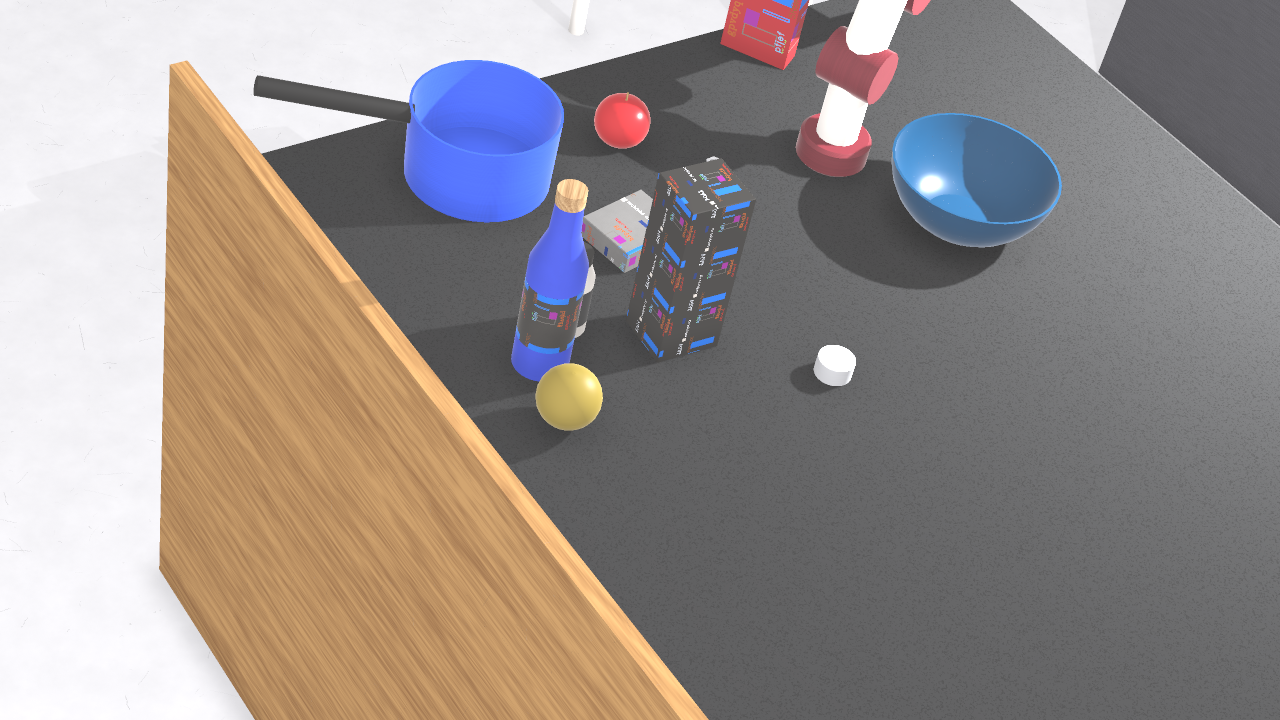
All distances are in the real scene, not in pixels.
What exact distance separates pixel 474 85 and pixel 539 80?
8.0cm

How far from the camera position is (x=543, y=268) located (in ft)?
6.825

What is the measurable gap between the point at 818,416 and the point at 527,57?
5.411 feet

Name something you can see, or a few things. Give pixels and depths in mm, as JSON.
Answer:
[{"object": "pot", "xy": [466, 121], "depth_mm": 2443}, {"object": "ball", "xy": [569, 396], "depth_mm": 2086}]

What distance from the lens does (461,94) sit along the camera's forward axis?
241.4 cm

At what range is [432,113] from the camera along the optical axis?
2.407 metres

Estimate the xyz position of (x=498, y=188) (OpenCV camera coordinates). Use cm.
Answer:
(-15.3, -18.5, 230.8)

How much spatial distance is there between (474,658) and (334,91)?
2.127ft

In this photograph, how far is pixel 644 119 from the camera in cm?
244.3

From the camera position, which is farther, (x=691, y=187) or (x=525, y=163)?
(x=525, y=163)

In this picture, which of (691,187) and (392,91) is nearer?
(691,187)

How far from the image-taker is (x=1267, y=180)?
3.708m

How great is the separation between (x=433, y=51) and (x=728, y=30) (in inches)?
44.73

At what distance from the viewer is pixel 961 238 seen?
239.5 centimetres

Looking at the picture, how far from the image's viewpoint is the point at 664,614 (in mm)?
1983

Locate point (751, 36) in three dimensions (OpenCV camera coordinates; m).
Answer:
(0.137, -0.399, 2.631)

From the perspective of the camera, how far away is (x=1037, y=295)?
2.410m
